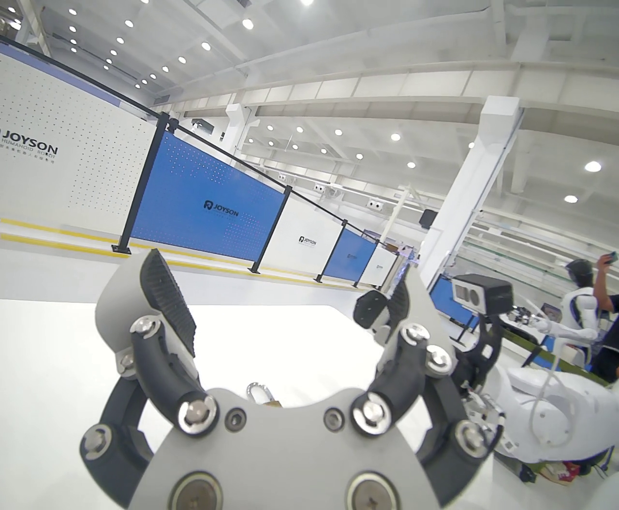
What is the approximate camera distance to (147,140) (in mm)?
1716

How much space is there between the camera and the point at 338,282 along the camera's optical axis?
186.36 inches

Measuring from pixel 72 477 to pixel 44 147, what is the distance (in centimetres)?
206.8

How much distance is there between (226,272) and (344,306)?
5.828 ft

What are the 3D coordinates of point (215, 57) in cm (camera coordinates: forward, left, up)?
(1012.0, 354.4, 919.2)

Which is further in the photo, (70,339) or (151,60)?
(151,60)

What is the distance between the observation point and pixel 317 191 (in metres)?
10.09

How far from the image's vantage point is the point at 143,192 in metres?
1.84

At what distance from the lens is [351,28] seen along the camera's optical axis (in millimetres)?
7131

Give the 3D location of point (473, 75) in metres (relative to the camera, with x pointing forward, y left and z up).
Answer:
(5.637, -4.771, 4.832)

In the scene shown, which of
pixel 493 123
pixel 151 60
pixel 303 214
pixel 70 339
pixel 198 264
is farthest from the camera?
pixel 151 60

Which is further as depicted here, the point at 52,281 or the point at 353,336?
the point at 52,281

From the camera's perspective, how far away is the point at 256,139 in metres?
11.93

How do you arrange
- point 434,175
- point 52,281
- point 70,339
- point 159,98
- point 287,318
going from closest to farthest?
point 70,339 → point 287,318 → point 52,281 → point 434,175 → point 159,98

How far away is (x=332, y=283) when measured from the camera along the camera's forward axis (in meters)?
4.35

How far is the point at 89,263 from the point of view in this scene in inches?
58.99

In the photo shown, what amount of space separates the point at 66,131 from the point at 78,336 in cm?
187.0

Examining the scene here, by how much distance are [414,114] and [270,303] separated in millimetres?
8147

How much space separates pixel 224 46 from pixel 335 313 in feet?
42.88

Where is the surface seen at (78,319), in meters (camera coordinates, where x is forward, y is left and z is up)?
(0.335, 0.328, -0.094)

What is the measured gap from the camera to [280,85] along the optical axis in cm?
1009.4

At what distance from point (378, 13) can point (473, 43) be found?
9.338ft

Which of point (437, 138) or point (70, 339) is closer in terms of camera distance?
point (70, 339)
